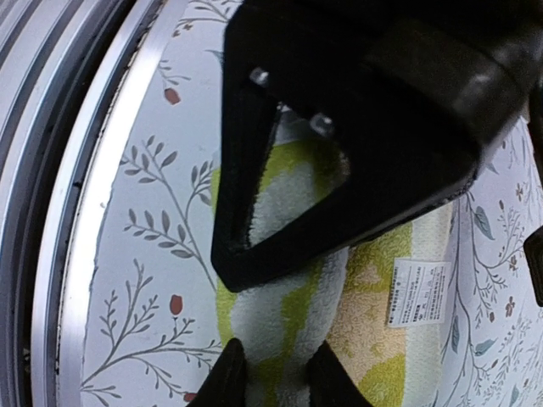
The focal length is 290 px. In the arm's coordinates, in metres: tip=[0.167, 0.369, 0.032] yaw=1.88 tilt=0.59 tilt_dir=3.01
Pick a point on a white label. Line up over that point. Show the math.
White label: pixel (419, 281)
Going straight down, the gripper lands at: (276, 349)
Gap right in the image ~ 0.067 m
Gap up in the image ~ 0.017 m
Image right, in the arm's axes = (cos(yaw), sin(yaw)) = (cos(1.88), sin(1.88)) = (-0.304, 0.953)
Image up, in the arm's axes = (-sin(yaw), cos(yaw)) = (-0.953, -0.304)
Move = gap right * image right + gap up * image up = 0.067 * (-0.304, 0.953) + 0.017 * (-0.953, -0.304) = (-0.037, 0.059) m
Goal = tip + move = (0.167, 0.369) + (-0.037, 0.059) = (0.130, 0.428) m
Length of the move = sqrt((-0.037)**2 + 0.059**2) = 0.070 m
Already lined up (within 0.02 m)? 0.070 >= 0.02, so no
